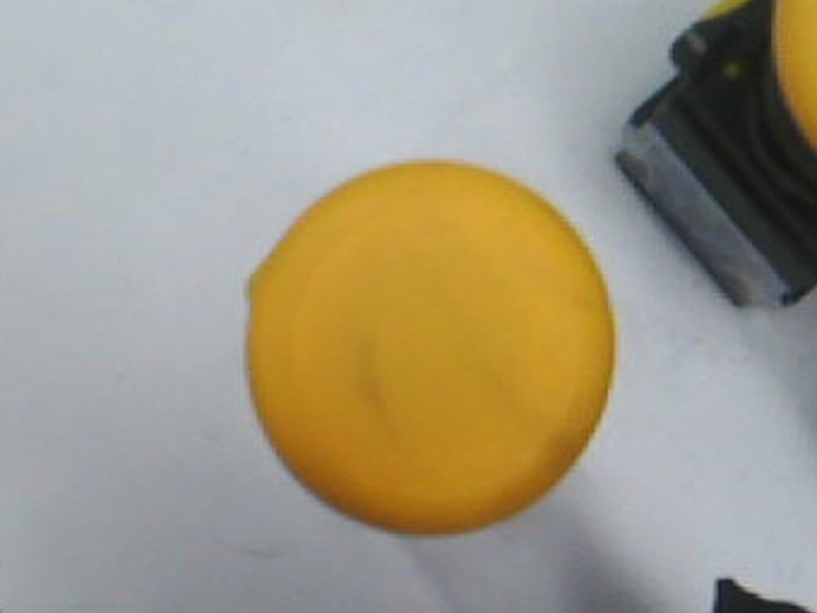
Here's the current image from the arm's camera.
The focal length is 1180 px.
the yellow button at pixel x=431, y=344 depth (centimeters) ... 12
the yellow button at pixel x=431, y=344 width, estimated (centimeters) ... 4
